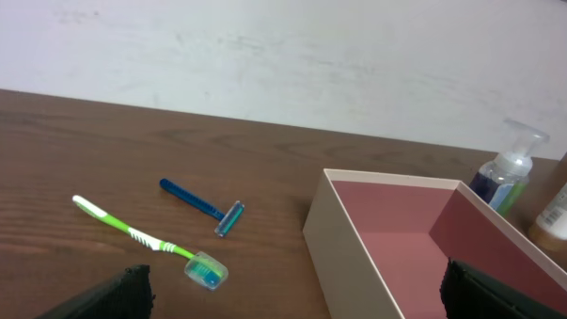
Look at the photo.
How far past the fingertips, in the pointing direction, is the box seen at [392, 222], in inches? Roughly is fine. 10
you're the gripper. is the green toothbrush seen at [206, 271] less than 20 inches from your fingertips? Reply YES or NO. YES
How big is the sideways gap from the hand to the box seen at [392, 222], and which way, in inches? Roughly is fine. Use signs: + is right. 5
Sideways distance, fingertips to the blue handle seen at [174, 189], in inches? Roughly is fine. Positive means right. -6
How far is the blue handle seen at [174, 189] beyond where the jaws currently end, along the gripper axis, in inches? Roughly is fine. 10
